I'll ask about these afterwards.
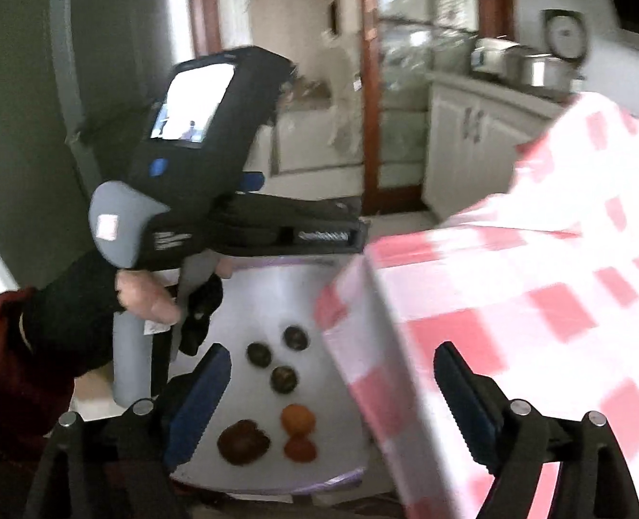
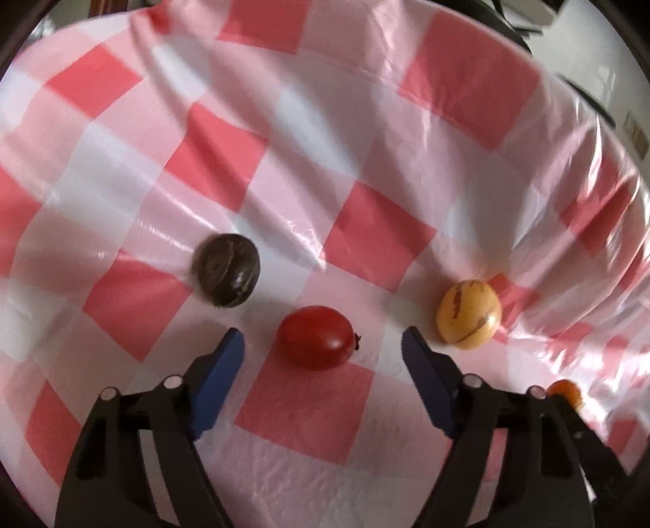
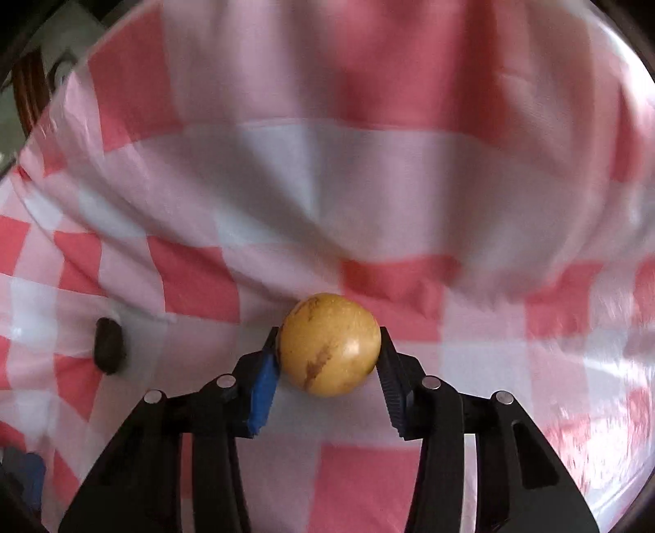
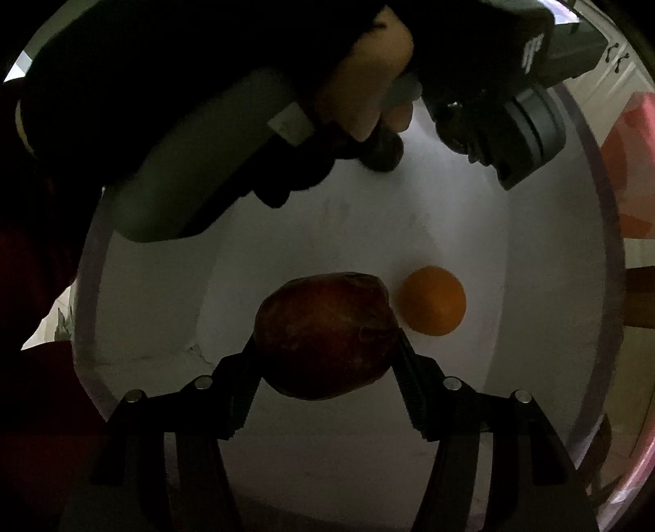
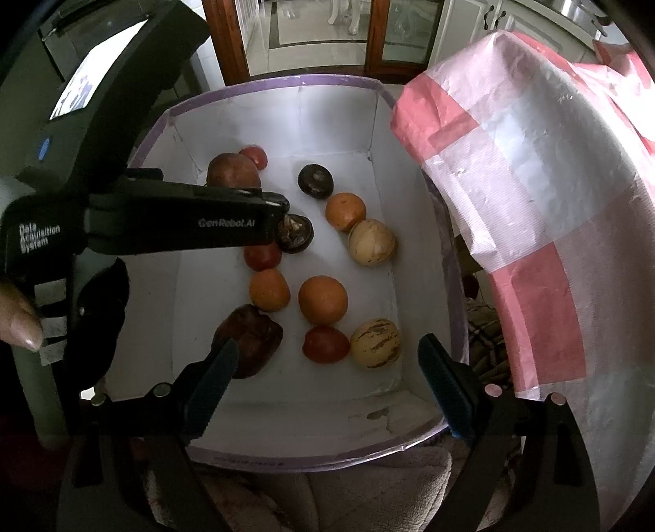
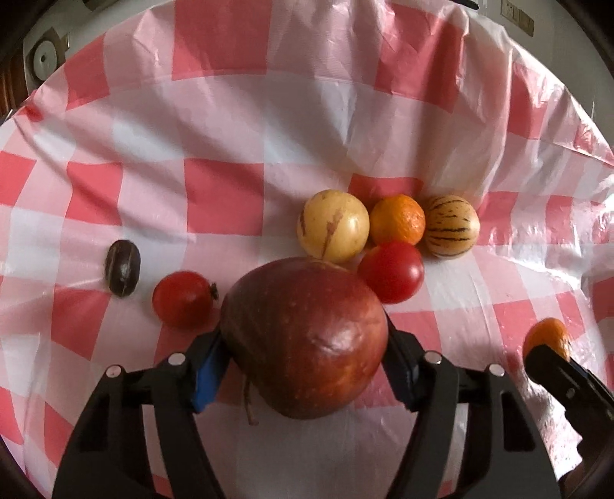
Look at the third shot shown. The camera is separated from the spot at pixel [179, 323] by 14.3 centimetres.
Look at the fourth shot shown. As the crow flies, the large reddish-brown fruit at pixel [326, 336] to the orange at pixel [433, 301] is 9.4 centimetres.
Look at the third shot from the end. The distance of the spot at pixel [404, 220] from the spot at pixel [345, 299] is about 12.3 centimetres.
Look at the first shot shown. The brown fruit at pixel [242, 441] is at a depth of 32.6 centimetres.
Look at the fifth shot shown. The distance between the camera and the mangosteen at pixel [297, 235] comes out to 24.9 centimetres.
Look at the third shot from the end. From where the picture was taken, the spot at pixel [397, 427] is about 16.7 centimetres away.
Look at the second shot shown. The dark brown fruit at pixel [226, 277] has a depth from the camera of 11.8 centimetres.
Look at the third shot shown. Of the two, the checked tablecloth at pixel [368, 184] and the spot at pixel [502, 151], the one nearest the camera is the spot at pixel [502, 151].
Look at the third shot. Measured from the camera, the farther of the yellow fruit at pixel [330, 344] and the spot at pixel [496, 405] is the yellow fruit at pixel [330, 344].
